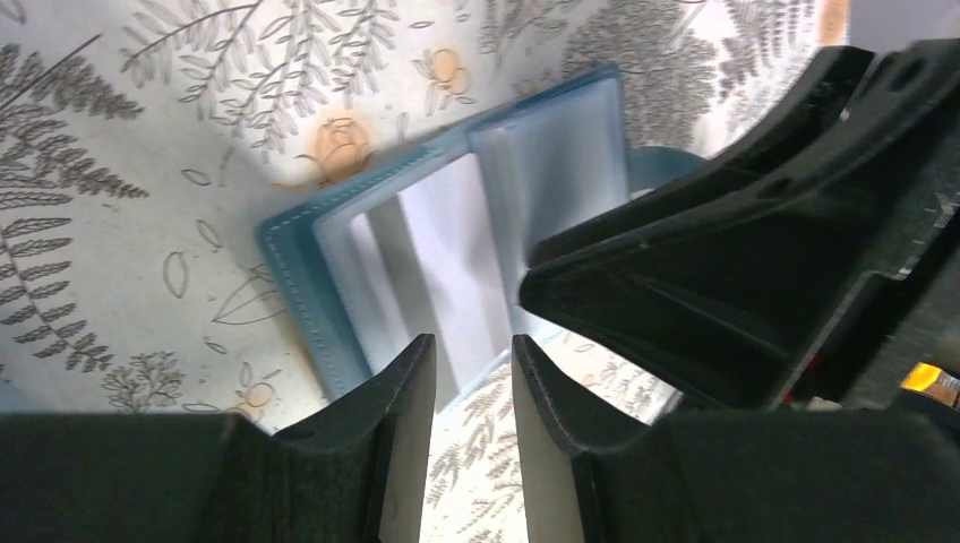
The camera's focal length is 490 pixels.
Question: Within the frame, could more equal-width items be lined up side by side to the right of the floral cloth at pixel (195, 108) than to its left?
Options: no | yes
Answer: yes

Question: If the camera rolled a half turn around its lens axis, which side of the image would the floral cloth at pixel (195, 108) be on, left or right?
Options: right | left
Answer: right

